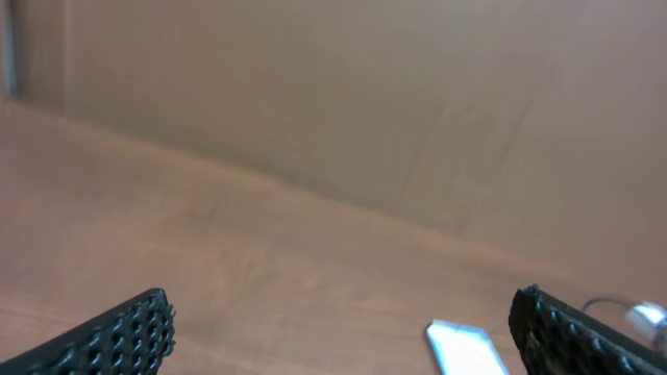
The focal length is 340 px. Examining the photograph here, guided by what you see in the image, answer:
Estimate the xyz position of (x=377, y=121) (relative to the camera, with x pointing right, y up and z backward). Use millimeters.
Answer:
(76, 118, -598)

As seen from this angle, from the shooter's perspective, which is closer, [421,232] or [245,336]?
[245,336]

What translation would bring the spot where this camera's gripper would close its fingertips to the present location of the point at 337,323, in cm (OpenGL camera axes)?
(0.4, -11.1, -26.8)

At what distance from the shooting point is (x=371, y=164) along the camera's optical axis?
63.0 cm

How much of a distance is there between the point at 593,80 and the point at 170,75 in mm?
716

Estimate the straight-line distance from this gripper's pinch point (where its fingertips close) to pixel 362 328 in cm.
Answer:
29.7

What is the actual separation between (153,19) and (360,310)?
556 millimetres

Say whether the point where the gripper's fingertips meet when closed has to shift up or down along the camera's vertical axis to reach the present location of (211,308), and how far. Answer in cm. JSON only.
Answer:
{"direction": "down", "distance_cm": 8.3}

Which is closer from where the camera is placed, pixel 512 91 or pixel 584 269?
pixel 512 91

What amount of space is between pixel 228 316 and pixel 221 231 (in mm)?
143

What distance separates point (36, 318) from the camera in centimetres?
26.6

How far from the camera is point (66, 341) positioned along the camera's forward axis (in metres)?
0.066

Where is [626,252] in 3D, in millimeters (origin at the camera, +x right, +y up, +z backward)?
(598, -132, -686)

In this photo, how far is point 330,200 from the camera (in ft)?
2.064

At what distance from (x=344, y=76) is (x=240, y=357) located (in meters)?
0.447

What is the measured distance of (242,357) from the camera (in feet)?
0.954

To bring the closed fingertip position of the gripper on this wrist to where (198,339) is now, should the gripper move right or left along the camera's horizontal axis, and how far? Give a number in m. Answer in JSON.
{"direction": "left", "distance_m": 0.118}

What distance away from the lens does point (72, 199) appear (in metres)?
0.406

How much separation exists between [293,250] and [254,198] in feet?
0.451

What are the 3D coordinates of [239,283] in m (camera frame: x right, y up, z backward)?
(-0.104, -0.104, -0.368)

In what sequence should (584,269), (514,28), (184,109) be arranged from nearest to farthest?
(514,28), (184,109), (584,269)

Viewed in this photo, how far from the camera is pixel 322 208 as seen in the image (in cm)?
59.4

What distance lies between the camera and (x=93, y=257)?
1.103 feet

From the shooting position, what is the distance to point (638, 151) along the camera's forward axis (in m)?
0.603

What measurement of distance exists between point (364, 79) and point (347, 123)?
0.261ft

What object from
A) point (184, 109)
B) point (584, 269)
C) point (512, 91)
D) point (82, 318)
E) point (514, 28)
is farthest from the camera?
point (584, 269)

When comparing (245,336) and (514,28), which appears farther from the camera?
(514,28)
